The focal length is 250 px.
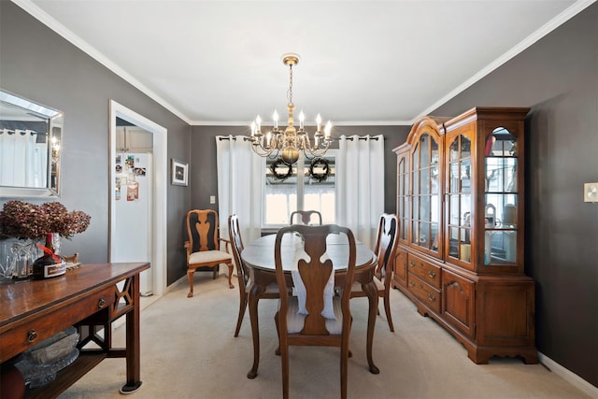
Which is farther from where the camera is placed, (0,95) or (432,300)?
(432,300)

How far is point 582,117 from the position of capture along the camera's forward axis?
162cm

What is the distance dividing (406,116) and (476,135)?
6.66 ft

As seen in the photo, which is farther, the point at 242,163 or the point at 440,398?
the point at 242,163

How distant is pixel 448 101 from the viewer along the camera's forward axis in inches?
121

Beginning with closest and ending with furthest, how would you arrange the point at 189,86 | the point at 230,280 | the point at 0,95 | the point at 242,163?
the point at 0,95
the point at 189,86
the point at 230,280
the point at 242,163

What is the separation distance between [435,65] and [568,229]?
5.45ft

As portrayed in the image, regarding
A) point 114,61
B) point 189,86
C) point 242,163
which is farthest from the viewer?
point 242,163

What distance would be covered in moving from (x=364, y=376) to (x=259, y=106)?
313 centimetres

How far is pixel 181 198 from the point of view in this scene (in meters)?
3.80

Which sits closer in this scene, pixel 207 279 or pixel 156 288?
pixel 156 288

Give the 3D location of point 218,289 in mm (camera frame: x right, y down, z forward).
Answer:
(-1098, 1218, 3441)

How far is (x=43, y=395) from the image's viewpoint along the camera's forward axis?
4.11 ft

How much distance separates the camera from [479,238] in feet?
6.48

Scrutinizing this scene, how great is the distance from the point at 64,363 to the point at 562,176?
3.33m

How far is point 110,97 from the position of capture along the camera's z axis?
7.76ft

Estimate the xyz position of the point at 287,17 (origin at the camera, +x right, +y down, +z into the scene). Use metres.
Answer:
(-0.08, -1.23, 1.71)

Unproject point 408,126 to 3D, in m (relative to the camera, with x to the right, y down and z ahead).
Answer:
(1.77, -1.18, 4.09)

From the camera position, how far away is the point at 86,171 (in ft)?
6.86

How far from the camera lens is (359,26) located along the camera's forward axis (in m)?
1.79

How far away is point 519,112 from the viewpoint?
1911 mm

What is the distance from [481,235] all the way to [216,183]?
356cm

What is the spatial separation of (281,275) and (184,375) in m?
1.10
